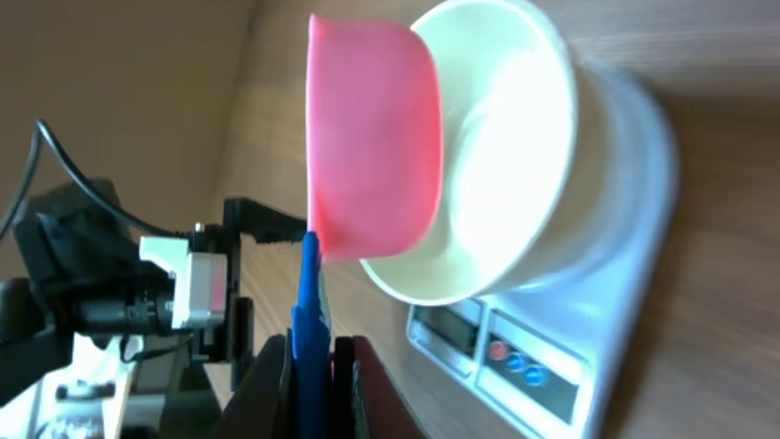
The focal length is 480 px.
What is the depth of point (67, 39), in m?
0.826
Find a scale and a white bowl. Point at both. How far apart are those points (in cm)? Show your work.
Scale: pixel (527, 341), depth: about 28.1 cm
White bowl: pixel (497, 48), depth: about 27.5 cm
Gap across the image: about 17.2 cm
Depth gap = 28.1 - 27.5 = 0.6 cm
Distance = sqrt(gap across the image^2 + depth gap^2) = sqrt(17.2^2 + 0.6^2) = 17.2 cm
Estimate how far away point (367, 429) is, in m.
0.061
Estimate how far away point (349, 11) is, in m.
0.599
